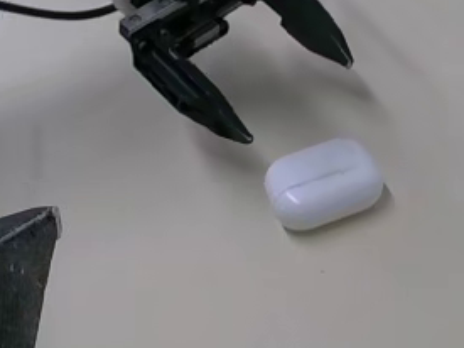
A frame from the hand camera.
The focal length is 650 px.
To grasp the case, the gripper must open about 5 cm.
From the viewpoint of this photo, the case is 31 cm away.
